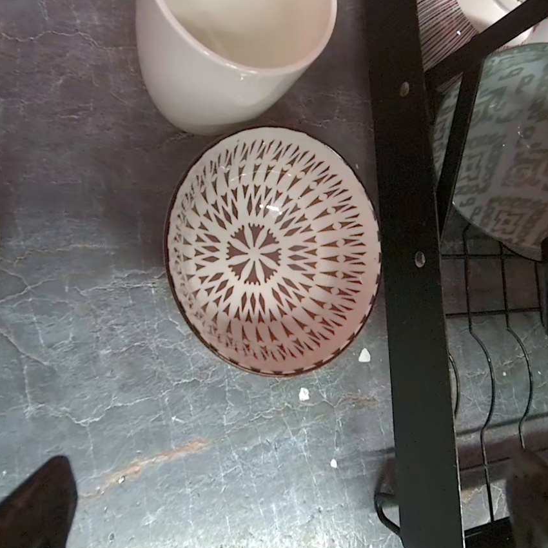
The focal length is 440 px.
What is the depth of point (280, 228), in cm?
26.0
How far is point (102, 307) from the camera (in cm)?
22.8
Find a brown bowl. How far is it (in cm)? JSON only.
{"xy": [272, 260], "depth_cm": 25.7}
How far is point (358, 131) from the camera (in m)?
0.312
